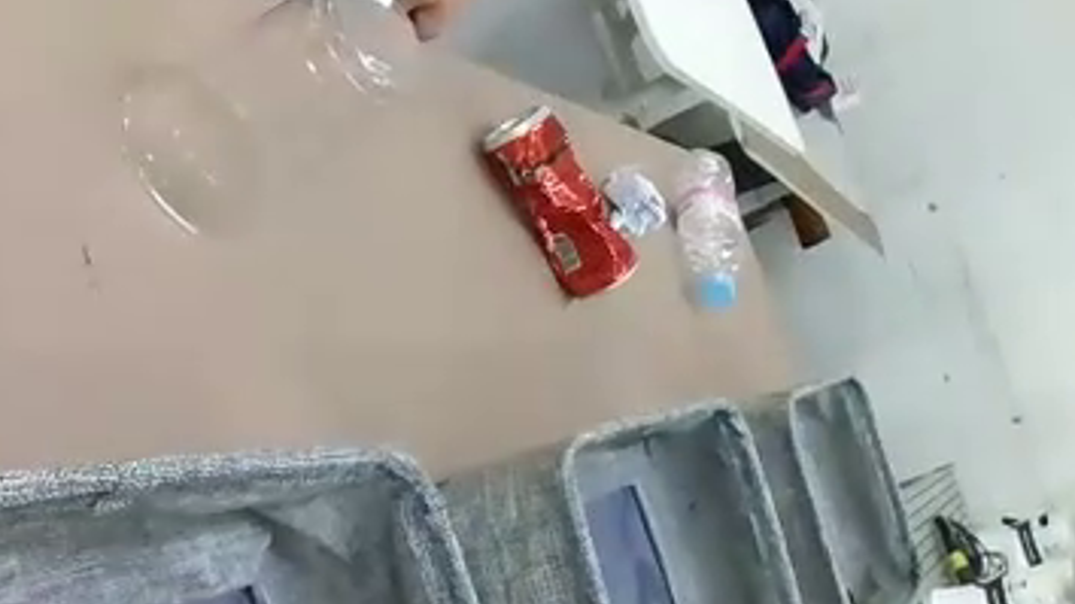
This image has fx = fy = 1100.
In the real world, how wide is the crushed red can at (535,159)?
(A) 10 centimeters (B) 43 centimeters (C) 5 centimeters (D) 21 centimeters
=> (C)
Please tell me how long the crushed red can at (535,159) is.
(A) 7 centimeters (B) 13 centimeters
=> (B)
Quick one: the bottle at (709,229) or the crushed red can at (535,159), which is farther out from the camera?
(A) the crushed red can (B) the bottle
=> (B)
